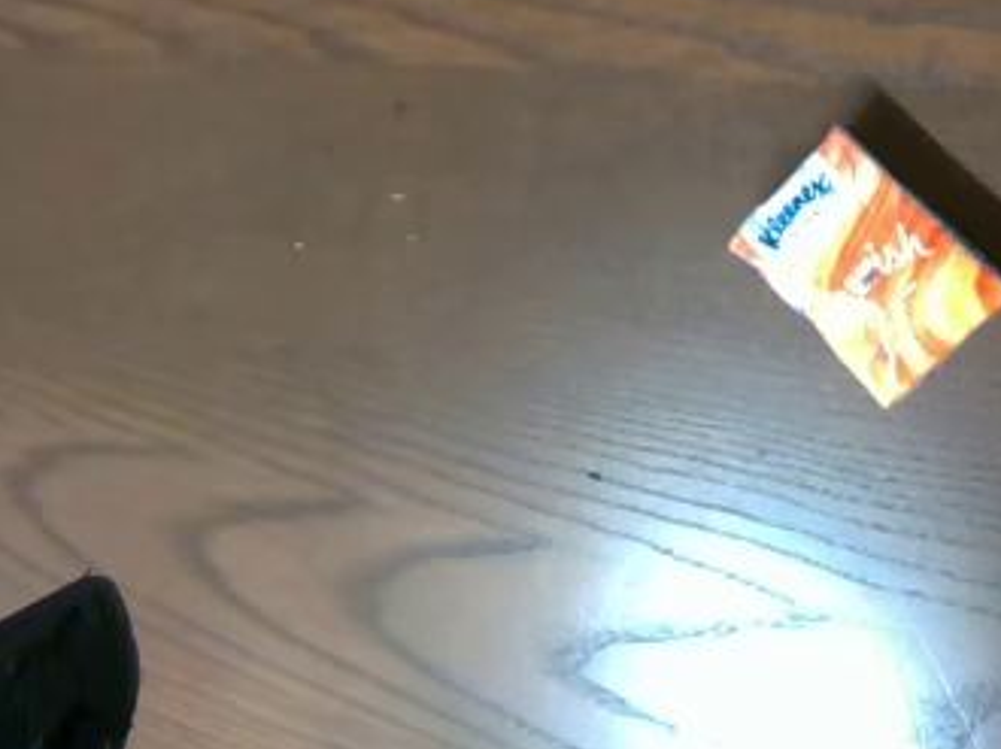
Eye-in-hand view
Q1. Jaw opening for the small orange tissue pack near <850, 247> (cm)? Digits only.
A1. 4.7

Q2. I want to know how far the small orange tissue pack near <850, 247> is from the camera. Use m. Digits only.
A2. 0.295

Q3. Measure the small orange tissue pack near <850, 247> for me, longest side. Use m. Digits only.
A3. 0.068

